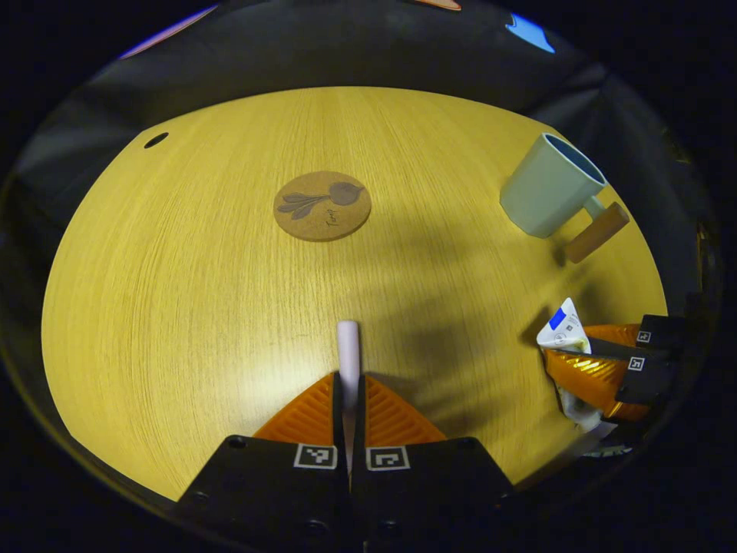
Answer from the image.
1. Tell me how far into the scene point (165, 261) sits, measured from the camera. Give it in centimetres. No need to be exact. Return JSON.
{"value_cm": 17}
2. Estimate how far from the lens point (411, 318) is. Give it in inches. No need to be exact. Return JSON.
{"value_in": 7}
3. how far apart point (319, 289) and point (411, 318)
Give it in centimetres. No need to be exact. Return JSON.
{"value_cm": 7}
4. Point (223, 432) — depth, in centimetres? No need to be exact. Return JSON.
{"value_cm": 12}
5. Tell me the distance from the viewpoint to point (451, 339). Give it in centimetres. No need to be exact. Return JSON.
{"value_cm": 16}
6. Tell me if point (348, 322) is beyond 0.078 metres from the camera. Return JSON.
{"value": true}
